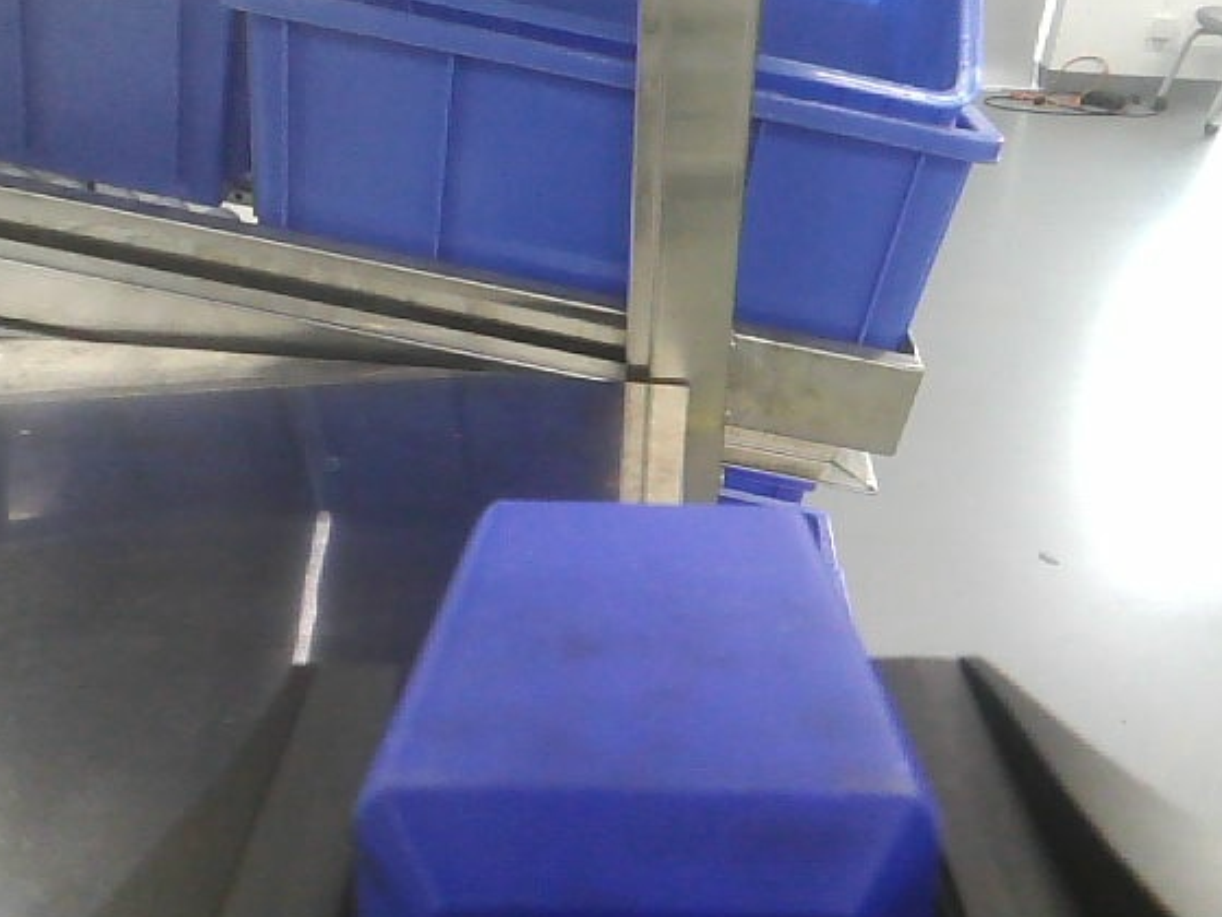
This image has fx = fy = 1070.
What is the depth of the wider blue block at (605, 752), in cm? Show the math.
Real size ≈ 3.8 cm
Opposite edges: (380, 752), (908, 752)
Apparent size = 908 - 380 = 528 px
Depth = focal length * real size / apparent size = 1070 * 3.8 / 528 = 7.7 cm
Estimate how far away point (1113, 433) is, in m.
2.118
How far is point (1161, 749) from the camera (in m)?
1.364
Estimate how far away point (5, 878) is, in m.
0.337
